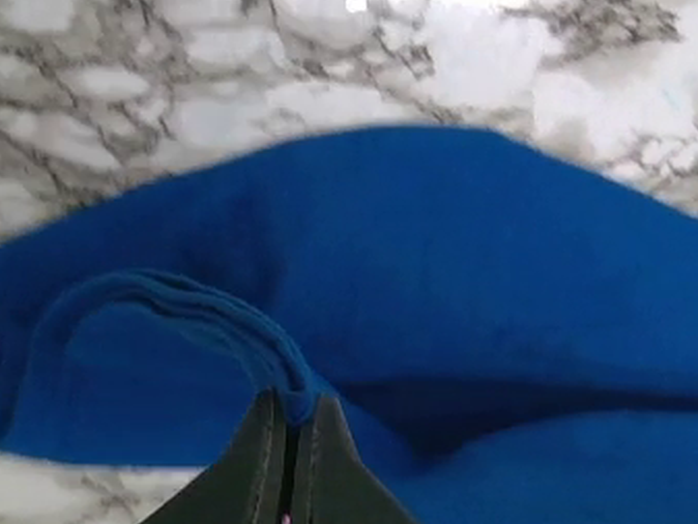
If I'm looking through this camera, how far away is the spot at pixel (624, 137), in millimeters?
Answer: The depth is 354 mm.
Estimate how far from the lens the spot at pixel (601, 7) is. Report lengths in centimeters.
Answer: Maybe 32.7 cm.
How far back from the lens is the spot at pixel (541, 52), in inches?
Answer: I'd estimate 12.6 in.
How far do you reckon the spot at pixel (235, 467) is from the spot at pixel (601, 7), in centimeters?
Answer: 28.1 cm or so.
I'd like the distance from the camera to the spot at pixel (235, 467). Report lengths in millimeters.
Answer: It's 104 mm away.
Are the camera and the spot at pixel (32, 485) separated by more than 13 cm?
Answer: Yep
